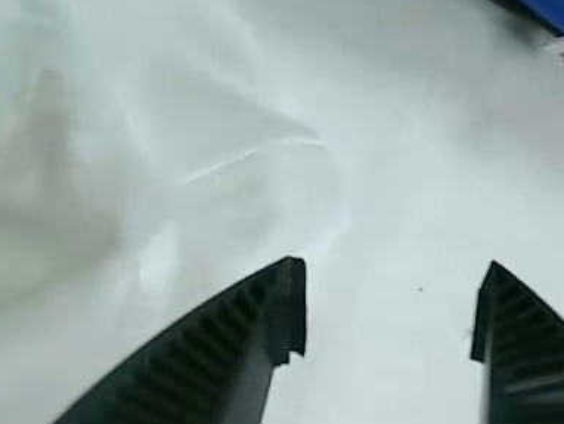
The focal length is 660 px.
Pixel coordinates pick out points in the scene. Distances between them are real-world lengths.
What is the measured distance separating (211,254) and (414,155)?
2.77 inches

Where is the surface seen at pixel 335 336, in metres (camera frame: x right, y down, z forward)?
(0.017, 0.039, 0.211)

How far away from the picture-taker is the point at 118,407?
9.4cm

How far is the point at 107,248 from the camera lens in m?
0.196

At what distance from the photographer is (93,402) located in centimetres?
9.5

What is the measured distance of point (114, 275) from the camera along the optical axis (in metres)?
0.197

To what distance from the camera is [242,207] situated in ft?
0.661

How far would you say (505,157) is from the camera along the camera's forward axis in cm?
21.5

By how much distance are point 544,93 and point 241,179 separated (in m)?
0.105

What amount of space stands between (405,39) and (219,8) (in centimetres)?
5.8

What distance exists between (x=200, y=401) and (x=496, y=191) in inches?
5.85

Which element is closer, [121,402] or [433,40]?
[121,402]

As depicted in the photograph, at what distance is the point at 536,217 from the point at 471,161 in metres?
0.031

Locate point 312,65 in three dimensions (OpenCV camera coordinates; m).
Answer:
(0.009, -0.044, 0.201)

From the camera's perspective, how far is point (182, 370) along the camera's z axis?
0.102 meters

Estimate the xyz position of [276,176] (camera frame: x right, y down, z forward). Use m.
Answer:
(-0.002, -0.011, 0.202)

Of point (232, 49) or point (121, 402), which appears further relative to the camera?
point (232, 49)

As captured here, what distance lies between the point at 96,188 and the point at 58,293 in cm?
3.1

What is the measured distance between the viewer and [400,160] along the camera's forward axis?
0.208 m

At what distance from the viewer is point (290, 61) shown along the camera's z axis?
19.9 cm

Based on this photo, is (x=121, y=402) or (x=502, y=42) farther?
(x=502, y=42)
